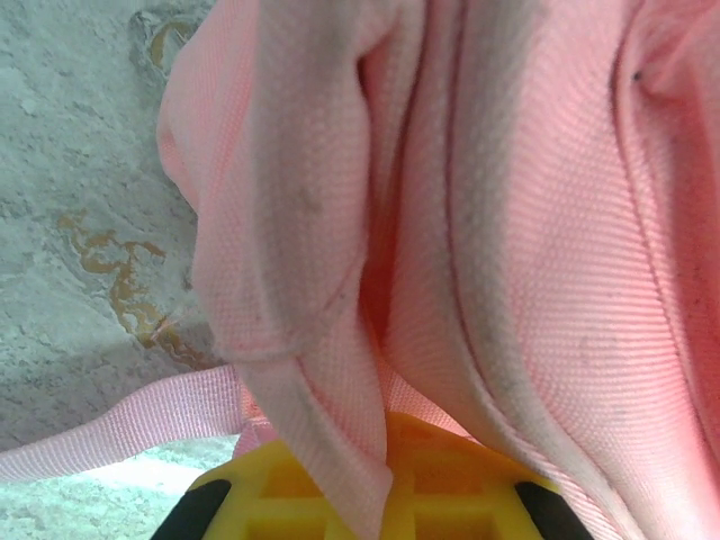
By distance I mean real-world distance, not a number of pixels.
The Euclidean distance from point (56, 321) to point (216, 470) measures 0.082 m.
The real-world distance between point (92, 155) and point (45, 30) is approximately 0.031 m.
Relative to the camera, point (45, 30) sits at a depth of 0.110 m.
In this image, the depth of point (678, 33) is roughly 0.058 m.
Measured from the camera, point (92, 155) is 0.119 m away.
Seen from the camera, point (56, 321) lies at a depth of 0.120 m.
Relative to the camera, point (371, 248) sits at a depth of 0.060 m.
Looking at point (107, 495) and point (216, 470), the camera sits closer to point (216, 470).
